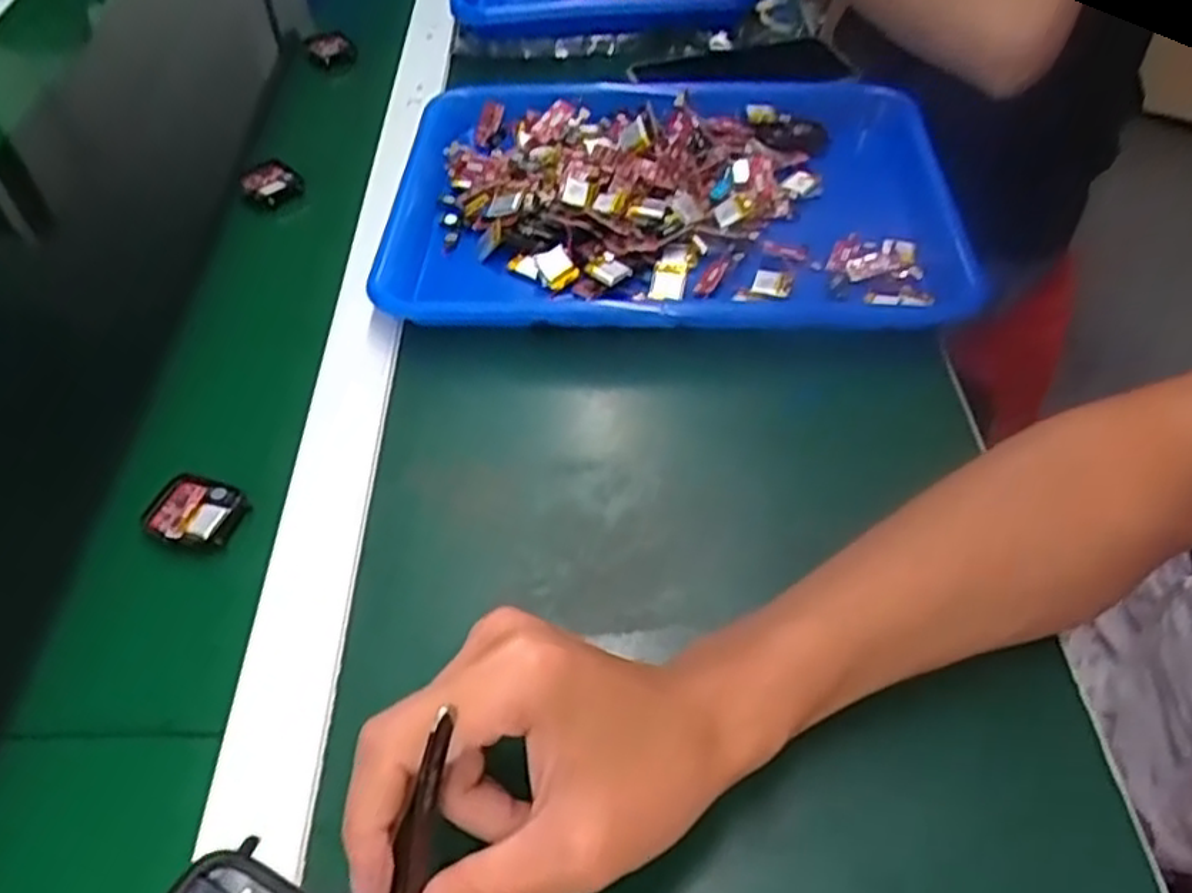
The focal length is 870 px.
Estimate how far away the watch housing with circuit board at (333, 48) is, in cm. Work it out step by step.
Edge pixels: (304, 50), (357, 50)
Real size ≈ 4.5 cm
Size in the image = 357 − 304 = 53 px
Depth = focal length × real size ÷ size in the image = 870 × 4.5 ÷ 53 = 73.9 cm
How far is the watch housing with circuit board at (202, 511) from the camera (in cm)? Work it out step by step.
Edge pixels: (145, 509), (250, 509)
Real size ≈ 5.1 cm
Size in the image = 250 − 145 = 105 px
Depth = focal length × real size ÷ size in the image = 870 × 5.1 ÷ 105 = 42.3 cm
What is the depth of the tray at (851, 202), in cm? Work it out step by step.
Edge pixels: (369, 276), (988, 280)
Real size ≈ 38.6 cm
Size in the image = √((988 − 369)² + (280 − 276)²) = 619 px
Depth = focal length × real size ÷ size in the image = 870 × 38.6 ÷ 619 = 54.3 cm
